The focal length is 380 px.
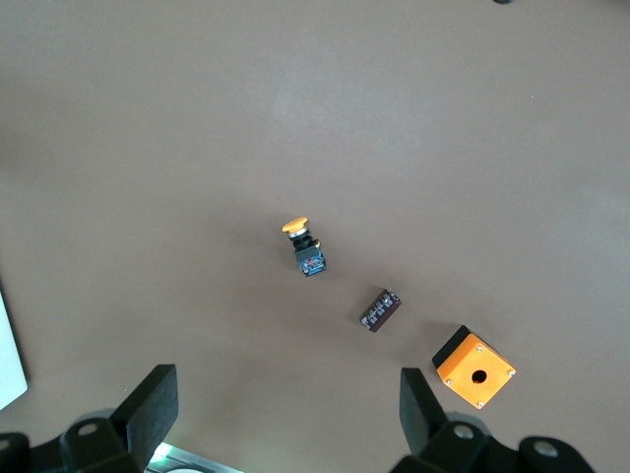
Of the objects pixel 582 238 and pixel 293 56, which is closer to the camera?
pixel 293 56

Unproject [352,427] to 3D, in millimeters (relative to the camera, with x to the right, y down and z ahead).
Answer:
(58, 310, 621)

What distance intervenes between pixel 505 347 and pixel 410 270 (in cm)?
19.6

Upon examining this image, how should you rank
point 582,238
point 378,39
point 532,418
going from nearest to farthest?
point 378,39 < point 582,238 < point 532,418

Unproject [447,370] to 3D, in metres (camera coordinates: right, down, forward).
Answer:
(0.186, 0.189, 0.542)

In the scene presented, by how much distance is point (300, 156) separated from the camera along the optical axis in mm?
543

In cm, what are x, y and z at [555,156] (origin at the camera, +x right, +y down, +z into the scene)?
(33.6, -11.5, 53.3)

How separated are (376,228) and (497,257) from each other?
0.186 metres

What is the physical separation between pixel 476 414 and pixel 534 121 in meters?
0.456

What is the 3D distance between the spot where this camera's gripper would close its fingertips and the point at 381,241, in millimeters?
416

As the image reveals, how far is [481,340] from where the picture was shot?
1.806 feet

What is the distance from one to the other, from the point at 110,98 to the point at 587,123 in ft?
2.195

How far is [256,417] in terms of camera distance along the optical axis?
62.3 centimetres

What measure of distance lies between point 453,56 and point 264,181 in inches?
12.25

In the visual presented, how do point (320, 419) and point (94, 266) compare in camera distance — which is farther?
point (320, 419)

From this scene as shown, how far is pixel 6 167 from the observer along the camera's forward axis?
21.95 inches

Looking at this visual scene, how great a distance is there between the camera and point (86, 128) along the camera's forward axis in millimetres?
544

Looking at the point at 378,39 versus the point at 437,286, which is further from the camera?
the point at 437,286

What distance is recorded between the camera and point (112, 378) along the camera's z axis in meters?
0.618

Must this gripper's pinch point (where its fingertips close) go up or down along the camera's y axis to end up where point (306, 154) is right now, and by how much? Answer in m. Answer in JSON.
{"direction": "up", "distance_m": 0.179}

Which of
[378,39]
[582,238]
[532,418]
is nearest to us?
[378,39]

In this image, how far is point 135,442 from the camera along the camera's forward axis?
116 mm

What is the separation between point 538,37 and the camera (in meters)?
0.505

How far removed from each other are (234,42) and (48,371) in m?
0.593

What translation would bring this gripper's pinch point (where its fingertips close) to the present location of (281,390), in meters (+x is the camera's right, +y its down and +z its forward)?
(-0.048, 0.186, 0.449)

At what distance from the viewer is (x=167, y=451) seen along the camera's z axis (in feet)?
2.096

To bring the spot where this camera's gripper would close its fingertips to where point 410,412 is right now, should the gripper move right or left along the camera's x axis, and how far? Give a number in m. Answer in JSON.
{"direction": "right", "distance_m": 0.043}
